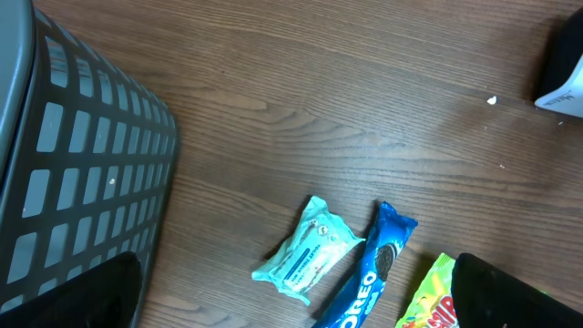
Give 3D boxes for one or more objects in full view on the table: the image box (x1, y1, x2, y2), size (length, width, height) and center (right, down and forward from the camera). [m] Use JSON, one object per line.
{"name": "teal tissue packet", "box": [251, 196, 364, 305], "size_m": [0.122, 0.074, 0.042], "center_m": [0.020, 0.109, 0.365]}

